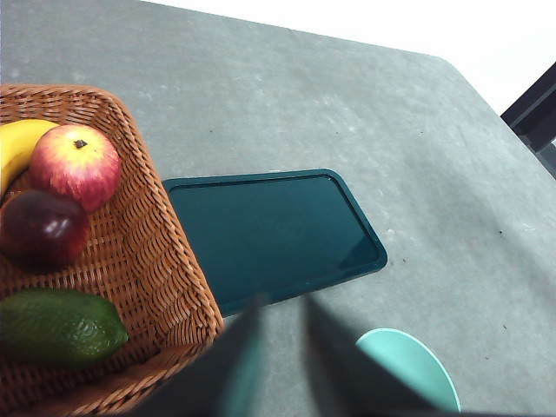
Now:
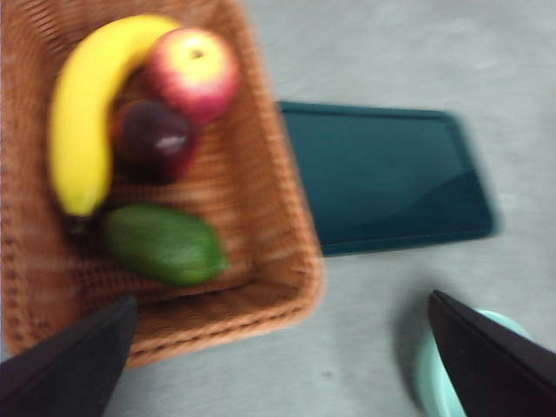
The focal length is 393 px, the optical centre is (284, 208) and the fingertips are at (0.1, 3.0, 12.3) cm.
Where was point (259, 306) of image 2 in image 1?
[161, 368]
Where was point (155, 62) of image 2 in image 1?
[40, 155]
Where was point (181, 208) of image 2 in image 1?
[77, 292]
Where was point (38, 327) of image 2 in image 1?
out of view
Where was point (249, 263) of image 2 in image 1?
[153, 333]
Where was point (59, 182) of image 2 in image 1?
out of view
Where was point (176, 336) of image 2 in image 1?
[72, 414]
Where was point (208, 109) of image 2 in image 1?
[96, 192]
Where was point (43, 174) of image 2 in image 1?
out of view
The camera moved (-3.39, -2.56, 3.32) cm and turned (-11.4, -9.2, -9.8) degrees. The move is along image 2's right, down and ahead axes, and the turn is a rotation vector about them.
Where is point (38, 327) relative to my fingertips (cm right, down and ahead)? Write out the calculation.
In image 1: out of view, so can't triangulate
Depth by eye ≈ 22.1 cm
Right of the camera ≈ -13.7 cm
Down from the camera ≈ 6.6 cm
From the fingertips = (right, down, depth) − fingertips = (-13.7, 6.6, 22.1) − (0.1, 3.0, 12.3) = (-13.8, 3.6, 9.8) cm
Would closing now pinch that exact spot? no
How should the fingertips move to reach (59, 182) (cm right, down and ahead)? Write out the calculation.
In image 1: out of view, so can't triangulate
Depth by eye ≈ 26.2 cm
Right of the camera = (x − centre x) × depth ÷ focal length = (59 − 284) × 26.2 ÷ 393 = -15.0 cm
Down from the camera = (y − centre y) × depth ÷ focal length = (182 − 208) × 26.2 ÷ 393 = -1.7 cm
From the fingertips = (right, down, depth) − fingertips = (-15.0, -1.7, 26.2) − (0.1, 3.0, 12.3) = (-15.1, -4.7, 13.9) cm
Would closing now pinch that exact spot? no
